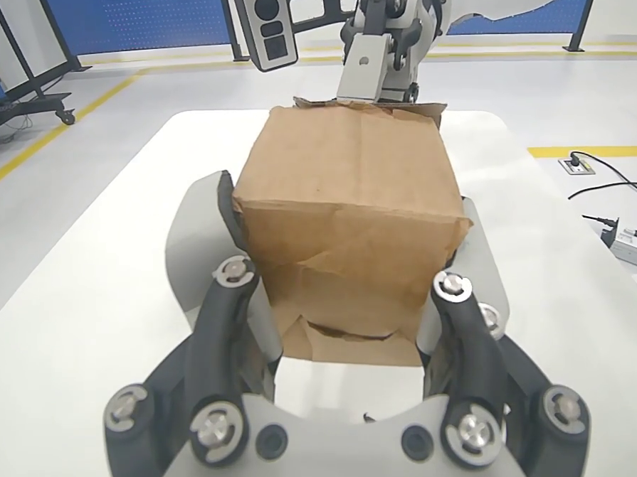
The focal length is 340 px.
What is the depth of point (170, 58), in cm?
299.3
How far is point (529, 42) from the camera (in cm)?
301.7
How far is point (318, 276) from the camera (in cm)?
10.6
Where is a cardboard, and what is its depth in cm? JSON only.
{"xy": [349, 197], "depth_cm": 9.7}
